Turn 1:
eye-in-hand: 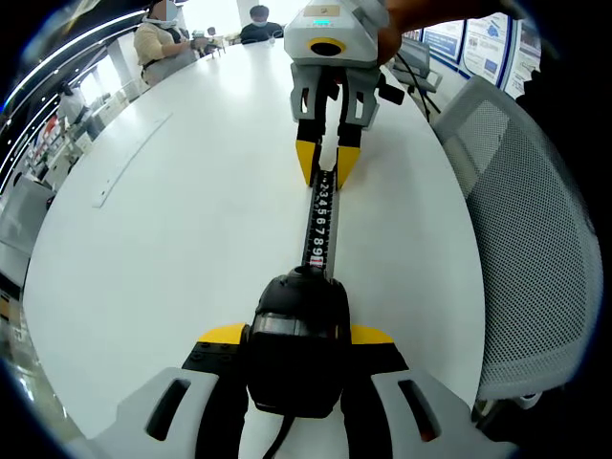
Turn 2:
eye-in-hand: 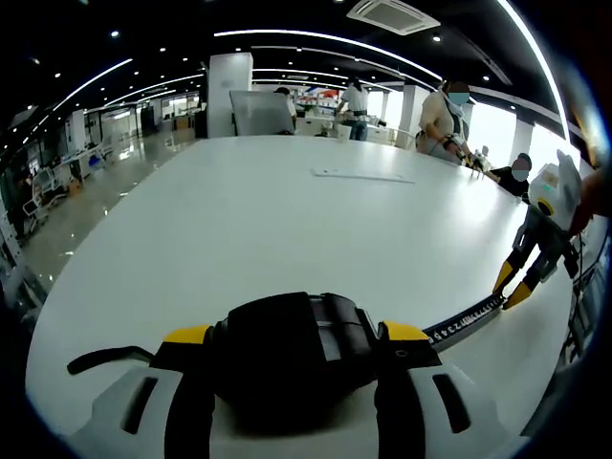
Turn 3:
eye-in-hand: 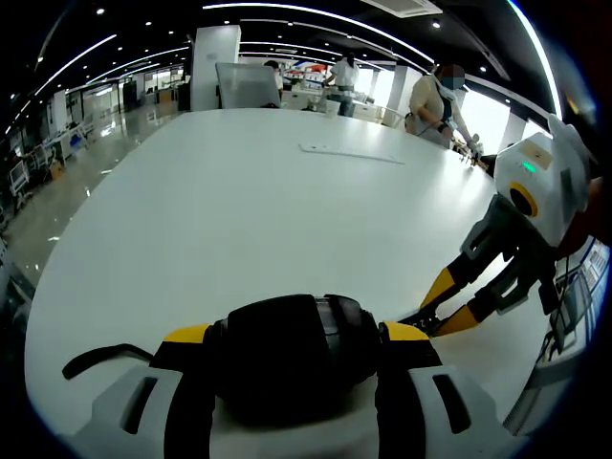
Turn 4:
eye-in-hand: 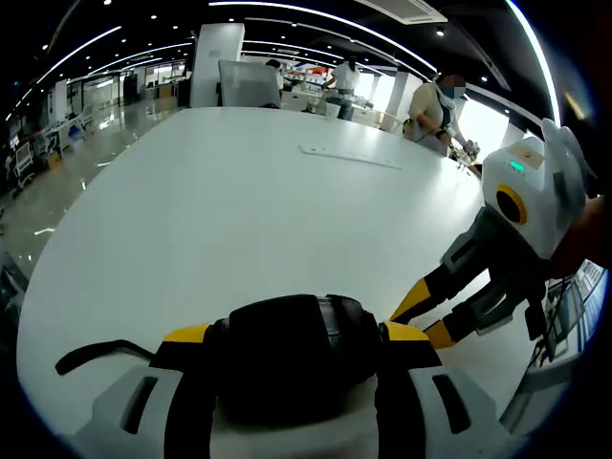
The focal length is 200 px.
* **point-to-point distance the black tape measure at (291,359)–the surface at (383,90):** 263.6 inches
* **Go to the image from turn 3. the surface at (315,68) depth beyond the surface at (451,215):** 155.8 inches
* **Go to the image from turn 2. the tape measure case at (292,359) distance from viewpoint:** 2.3 inches
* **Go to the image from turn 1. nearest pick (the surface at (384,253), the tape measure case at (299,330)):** the tape measure case at (299,330)
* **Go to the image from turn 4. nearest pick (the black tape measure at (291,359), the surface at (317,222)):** the black tape measure at (291,359)
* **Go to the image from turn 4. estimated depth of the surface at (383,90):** 180.1 inches
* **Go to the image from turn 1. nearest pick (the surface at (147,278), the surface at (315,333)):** the surface at (315,333)
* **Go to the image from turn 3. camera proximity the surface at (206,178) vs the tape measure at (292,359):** the tape measure at (292,359)
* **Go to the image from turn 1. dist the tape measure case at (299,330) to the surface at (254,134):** 11.6 inches
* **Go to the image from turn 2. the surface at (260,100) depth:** 40.5 inches
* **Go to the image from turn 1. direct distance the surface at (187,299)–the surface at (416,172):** 12.2 inches
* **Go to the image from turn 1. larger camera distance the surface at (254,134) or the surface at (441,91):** the surface at (441,91)
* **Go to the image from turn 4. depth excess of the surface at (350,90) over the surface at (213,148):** 64.8 inches
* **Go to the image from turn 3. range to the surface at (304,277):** 7.5 inches
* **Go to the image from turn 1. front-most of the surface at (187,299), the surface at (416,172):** the surface at (187,299)
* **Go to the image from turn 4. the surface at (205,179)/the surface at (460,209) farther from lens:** the surface at (460,209)
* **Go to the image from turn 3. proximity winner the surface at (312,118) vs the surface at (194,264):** the surface at (194,264)
